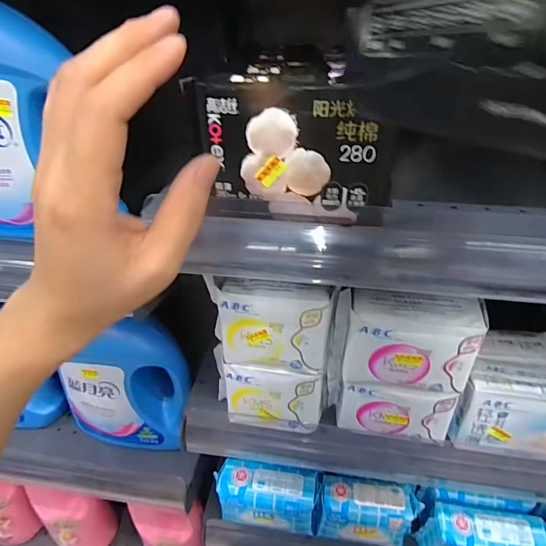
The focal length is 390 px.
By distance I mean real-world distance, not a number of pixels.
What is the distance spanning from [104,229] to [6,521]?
0.86m

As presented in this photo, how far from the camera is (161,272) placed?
0.18 meters

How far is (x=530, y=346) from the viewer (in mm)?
394

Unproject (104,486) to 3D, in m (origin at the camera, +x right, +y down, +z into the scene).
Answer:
(-0.230, 0.291, 0.539)

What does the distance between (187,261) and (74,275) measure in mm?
174

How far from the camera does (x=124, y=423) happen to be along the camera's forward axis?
0.51 metres

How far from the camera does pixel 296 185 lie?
26.3 centimetres

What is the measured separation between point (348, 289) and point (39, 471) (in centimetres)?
52.6

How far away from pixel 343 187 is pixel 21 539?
0.93 m

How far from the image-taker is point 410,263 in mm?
334

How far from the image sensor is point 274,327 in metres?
0.34

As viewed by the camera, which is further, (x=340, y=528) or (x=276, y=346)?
(x=340, y=528)

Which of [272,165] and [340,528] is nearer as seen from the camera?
[272,165]

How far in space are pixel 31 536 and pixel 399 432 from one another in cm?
78.9

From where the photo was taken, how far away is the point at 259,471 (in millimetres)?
523

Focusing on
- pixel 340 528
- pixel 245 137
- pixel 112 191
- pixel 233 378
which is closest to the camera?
pixel 112 191

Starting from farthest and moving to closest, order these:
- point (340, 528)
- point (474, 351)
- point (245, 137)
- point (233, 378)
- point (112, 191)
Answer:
point (340, 528), point (233, 378), point (474, 351), point (245, 137), point (112, 191)

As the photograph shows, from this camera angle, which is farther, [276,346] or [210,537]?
[210,537]

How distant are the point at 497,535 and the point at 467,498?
0.05 m

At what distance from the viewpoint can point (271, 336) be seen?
34.5 cm

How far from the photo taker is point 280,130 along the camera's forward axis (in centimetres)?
24.3

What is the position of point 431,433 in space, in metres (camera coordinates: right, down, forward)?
(0.154, 0.156, 0.384)

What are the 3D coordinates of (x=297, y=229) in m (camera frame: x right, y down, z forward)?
(0.022, -0.039, 0.355)
